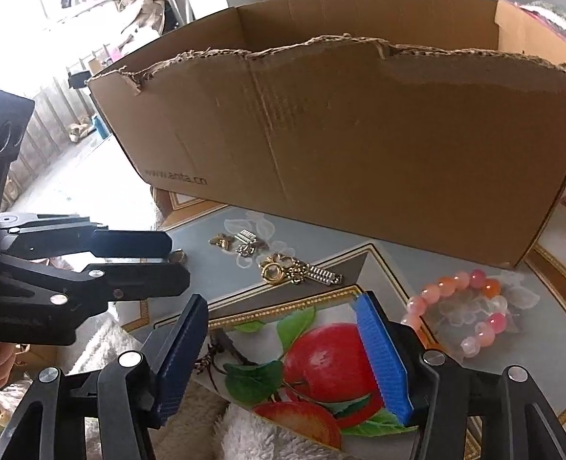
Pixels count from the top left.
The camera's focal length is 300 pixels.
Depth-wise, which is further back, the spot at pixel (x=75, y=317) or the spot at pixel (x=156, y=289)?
spot at pixel (x=156, y=289)
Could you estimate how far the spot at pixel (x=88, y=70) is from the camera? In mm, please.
1420
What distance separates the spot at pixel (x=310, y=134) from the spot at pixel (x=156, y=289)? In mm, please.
104
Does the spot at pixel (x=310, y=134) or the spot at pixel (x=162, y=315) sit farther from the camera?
spot at pixel (x=162, y=315)
